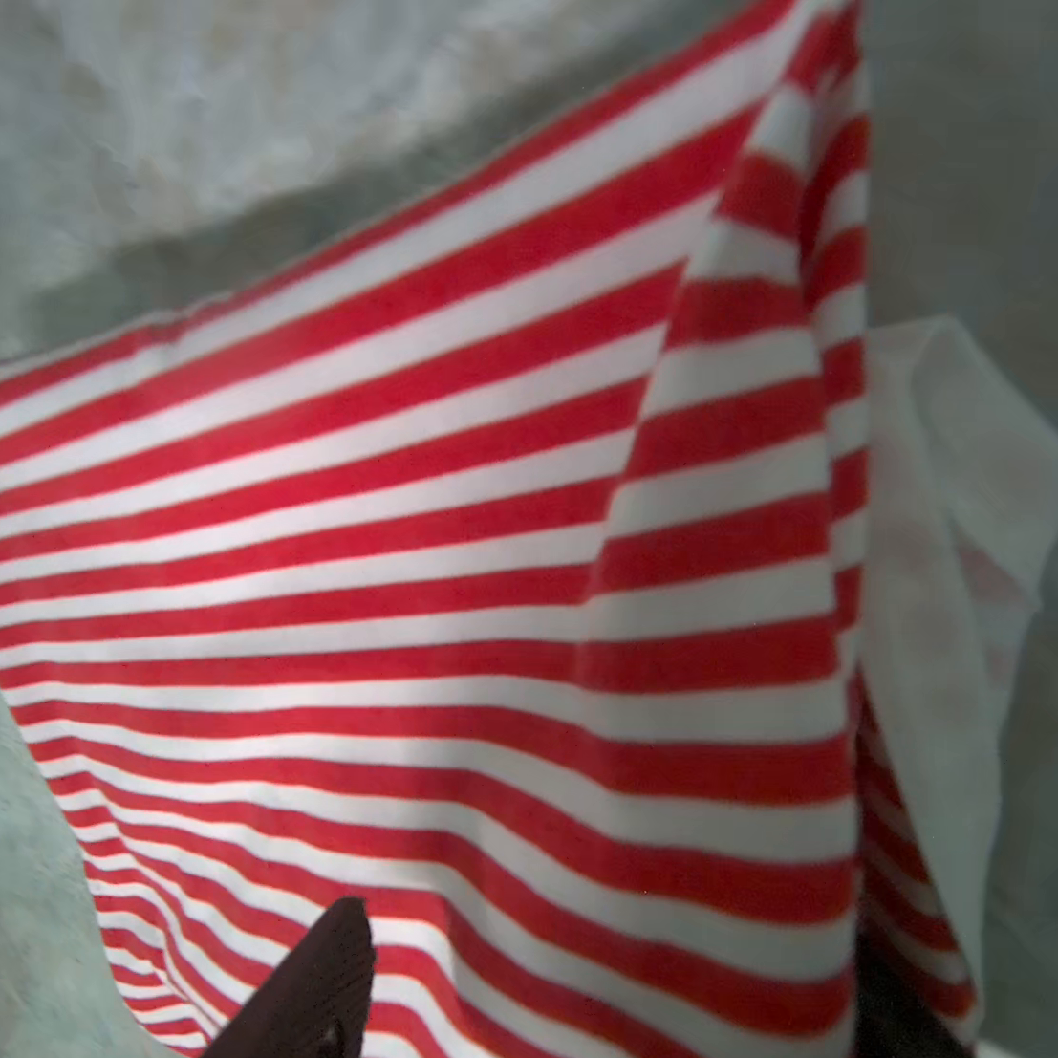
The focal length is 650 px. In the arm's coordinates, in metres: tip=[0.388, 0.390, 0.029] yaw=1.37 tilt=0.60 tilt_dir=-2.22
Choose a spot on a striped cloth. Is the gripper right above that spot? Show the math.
Striped cloth: at (406, 543)
Where the gripper would land: (629, 853)
Error right in the picture ≈ -0.033 m
Error up in the picture ≈ 0.050 m
Picture right, in the arm's axes = (cos(yaw), sin(yaw)) = (cos(1.37), sin(1.37)) = (0.199, 0.980)
Picture up, in the arm's axes = (-sin(yaw), cos(yaw)) = (-0.980, 0.199)
Move = error right × picture right + error up × picture up = -0.033 × (0.199, 0.980) + 0.050 × (-0.980, 0.199) = (-0.056, -0.022) m
Target = tip + move = (0.388, 0.390) + (-0.056, -0.022) = (0.332, 0.368) m
Distance to move = √((-0.056)² + (-0.022)²) = 0.060 m
Lined up (within 0.02 m)? 0.060 ≥ 0.02, so no
